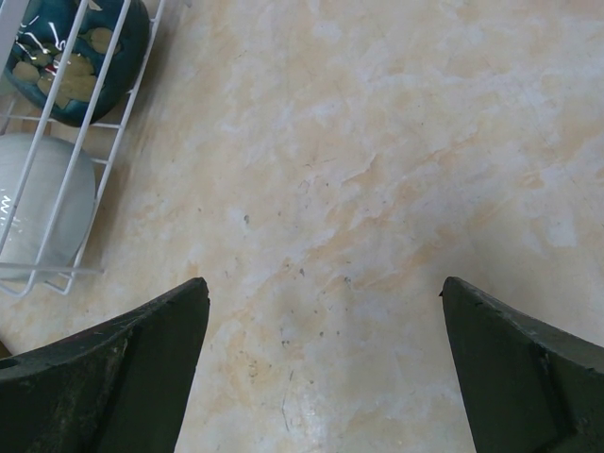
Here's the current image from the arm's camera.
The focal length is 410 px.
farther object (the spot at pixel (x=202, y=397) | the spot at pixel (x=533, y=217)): the spot at pixel (x=202, y=397)
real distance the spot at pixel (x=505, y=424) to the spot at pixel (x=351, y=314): 12.4 centimetres
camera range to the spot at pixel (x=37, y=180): 29.4 centimetres
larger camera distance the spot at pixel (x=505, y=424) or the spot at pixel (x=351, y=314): the spot at pixel (x=351, y=314)
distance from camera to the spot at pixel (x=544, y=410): 7.4 centimetres
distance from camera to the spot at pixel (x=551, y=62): 18.7 centimetres
